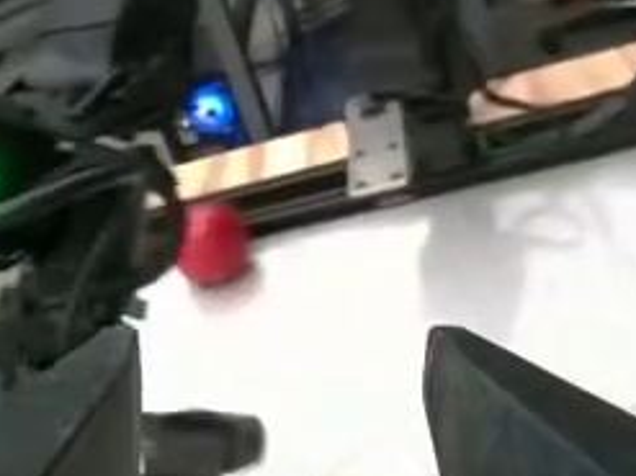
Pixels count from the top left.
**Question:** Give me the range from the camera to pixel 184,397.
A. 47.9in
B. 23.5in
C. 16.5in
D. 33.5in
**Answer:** B. 23.5in

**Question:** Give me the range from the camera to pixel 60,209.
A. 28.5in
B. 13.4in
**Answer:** B. 13.4in

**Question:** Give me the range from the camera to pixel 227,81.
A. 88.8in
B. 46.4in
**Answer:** A. 88.8in

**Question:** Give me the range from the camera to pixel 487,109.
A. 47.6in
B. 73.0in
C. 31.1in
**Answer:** C. 31.1in

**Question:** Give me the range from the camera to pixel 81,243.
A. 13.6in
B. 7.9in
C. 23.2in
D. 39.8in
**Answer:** A. 13.6in

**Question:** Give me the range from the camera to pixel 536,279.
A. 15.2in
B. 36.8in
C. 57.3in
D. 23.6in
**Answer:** D. 23.6in

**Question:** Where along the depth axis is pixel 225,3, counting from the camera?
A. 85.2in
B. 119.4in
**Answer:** A. 85.2in

